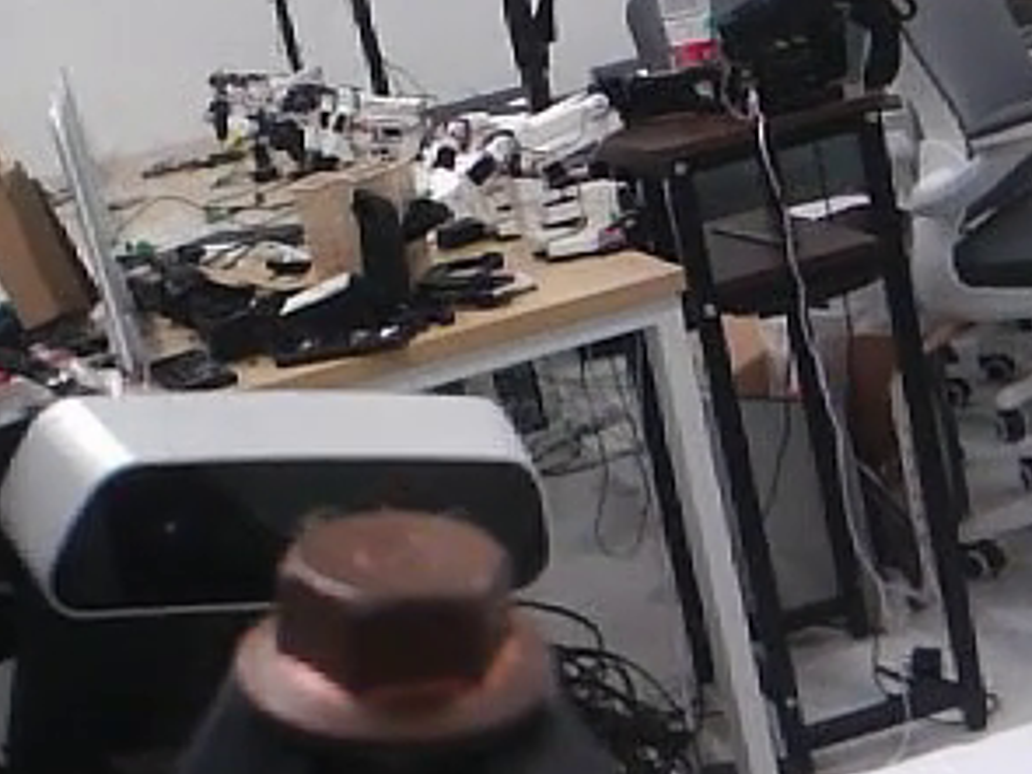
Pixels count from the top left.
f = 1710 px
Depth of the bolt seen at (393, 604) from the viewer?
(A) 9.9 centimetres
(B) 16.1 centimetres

(A) 9.9 centimetres

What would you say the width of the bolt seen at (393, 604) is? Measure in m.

0.014 metres

